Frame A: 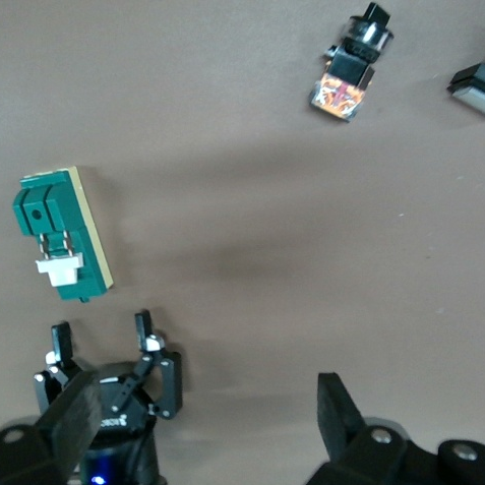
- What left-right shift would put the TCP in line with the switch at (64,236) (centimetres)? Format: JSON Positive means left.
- {"left_cm": 13.5}
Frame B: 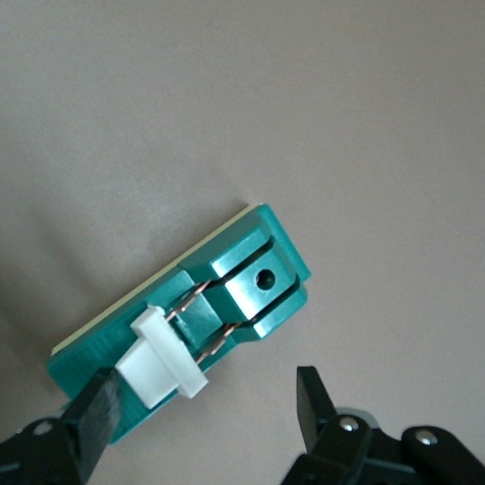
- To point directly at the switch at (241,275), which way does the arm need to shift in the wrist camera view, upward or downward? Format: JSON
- {"result": "up"}
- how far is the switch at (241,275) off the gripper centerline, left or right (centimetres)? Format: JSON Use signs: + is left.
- {"left_cm": -1.4}
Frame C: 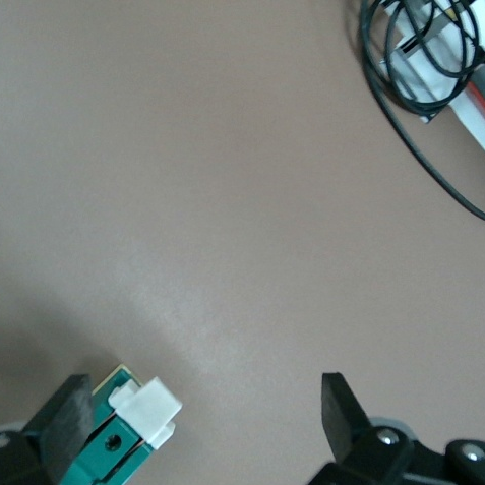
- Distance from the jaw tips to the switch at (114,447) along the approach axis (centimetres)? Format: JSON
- {"result_cm": 4.3}
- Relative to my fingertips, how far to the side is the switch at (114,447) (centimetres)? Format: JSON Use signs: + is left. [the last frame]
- {"left_cm": 5.4}
